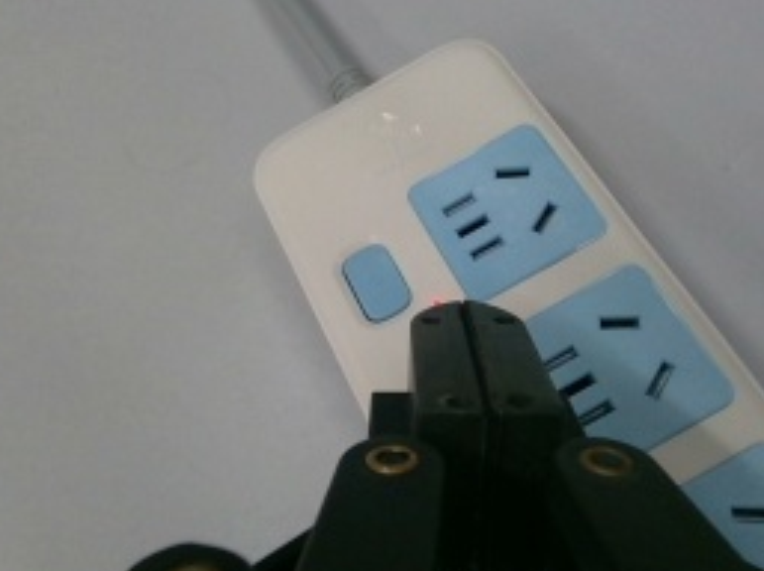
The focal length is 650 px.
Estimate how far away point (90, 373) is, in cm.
18.7
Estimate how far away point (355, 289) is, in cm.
14.6
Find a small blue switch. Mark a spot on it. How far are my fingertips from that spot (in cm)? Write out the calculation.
Where the fingertips would meet: at (445, 343), depth ≈ 11.2 cm
Small blue switch: at (370, 281), depth ≈ 14.6 cm
Forward = object depth - fingertip depth = 14.6 - 11.2 = 3.4 cm
Right of the fingertips ≈ -1.4 cm
Down from the fingertips ≈ -1.2 cm
Straight-line distance = √(forward² + right² + down²) = √(3.4² + (-1.4)² + (-1.2)²) = 3.9 cm
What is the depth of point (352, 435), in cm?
16.4
